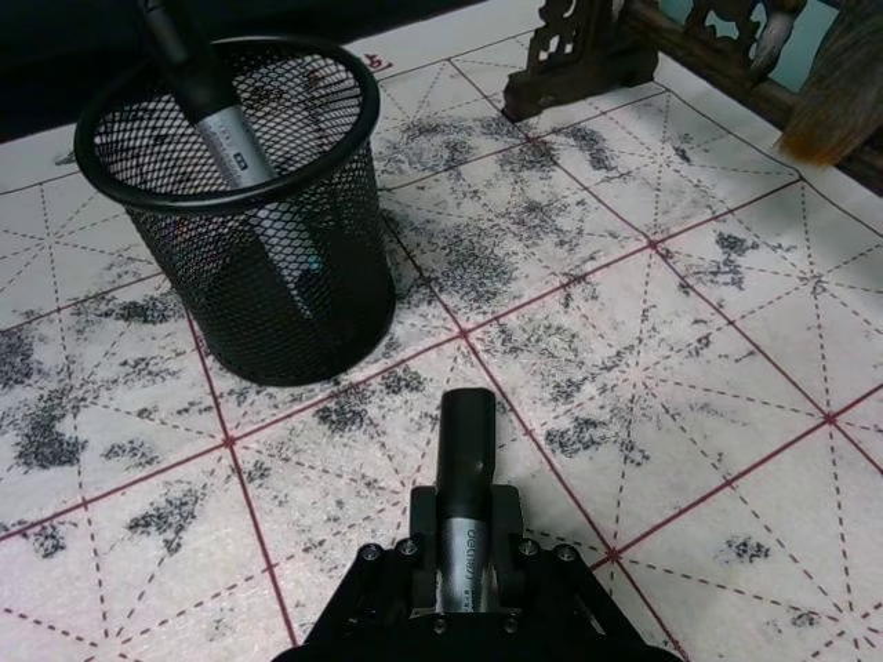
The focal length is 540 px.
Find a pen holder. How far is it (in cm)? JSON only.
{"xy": [278, 268], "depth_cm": 17.1}
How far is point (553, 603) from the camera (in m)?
0.13
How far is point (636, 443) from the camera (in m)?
0.20
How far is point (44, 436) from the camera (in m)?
0.21
